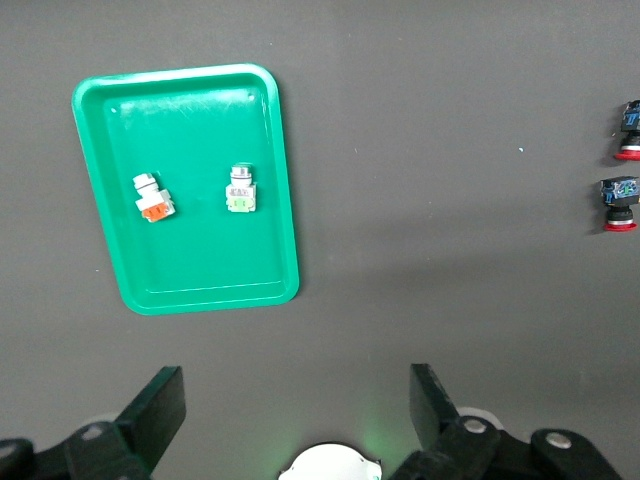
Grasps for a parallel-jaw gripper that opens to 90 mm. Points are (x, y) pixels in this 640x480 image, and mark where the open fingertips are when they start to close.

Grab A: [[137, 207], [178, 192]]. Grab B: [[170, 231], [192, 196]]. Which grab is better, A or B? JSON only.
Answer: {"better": "A", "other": "slips"}

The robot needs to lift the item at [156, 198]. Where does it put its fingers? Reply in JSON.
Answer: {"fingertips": [[142, 164], [167, 224]]}

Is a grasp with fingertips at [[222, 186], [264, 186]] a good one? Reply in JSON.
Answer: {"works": true}

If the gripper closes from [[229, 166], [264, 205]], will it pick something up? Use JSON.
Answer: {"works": true}

